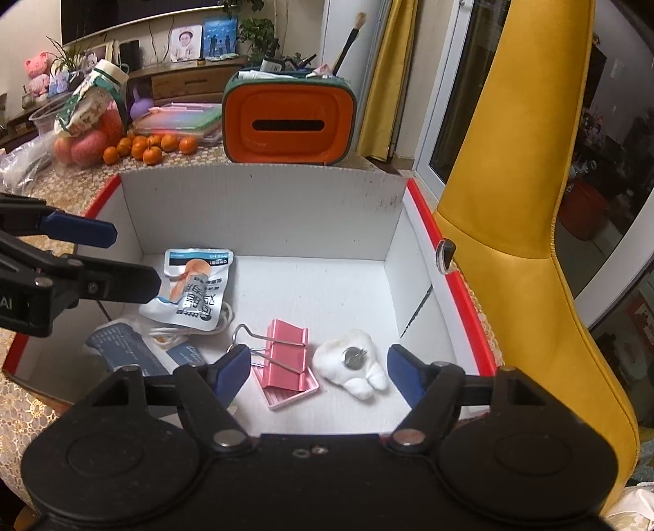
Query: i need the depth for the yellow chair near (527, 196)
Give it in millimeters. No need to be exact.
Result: Somewhere near 306 mm.
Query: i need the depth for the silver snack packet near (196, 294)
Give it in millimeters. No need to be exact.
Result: It's 246 mm away.
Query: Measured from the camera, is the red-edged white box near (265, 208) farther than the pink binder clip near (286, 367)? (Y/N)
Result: Y
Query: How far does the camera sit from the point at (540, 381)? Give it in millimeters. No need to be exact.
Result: Its depth is about 314 mm.
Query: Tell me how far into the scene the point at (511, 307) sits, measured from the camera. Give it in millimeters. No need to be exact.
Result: The point at (511, 307) sits about 340 mm away.
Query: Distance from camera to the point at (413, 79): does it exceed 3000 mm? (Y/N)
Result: N
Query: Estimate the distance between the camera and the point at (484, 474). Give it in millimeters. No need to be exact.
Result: The depth is 40 mm.
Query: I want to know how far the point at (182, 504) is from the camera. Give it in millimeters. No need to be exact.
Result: The point at (182, 504) sits about 36 mm away.
